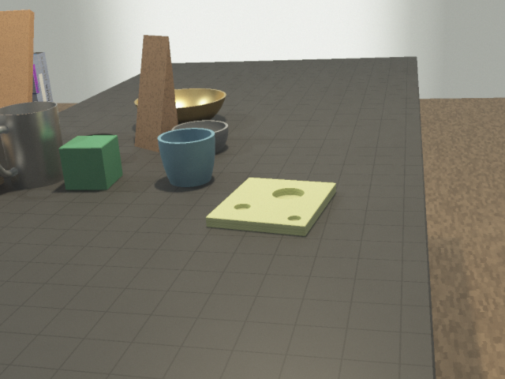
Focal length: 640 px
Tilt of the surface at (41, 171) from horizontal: 88°
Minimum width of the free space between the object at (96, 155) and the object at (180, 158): 0.06 meters
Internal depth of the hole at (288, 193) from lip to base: 0.01 meters
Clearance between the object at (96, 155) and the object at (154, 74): 0.11 meters
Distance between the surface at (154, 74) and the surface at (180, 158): 0.23 meters
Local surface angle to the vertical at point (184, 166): 9°
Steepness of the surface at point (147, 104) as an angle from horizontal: 76°
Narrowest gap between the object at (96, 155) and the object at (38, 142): 0.02 meters
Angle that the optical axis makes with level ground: 20°
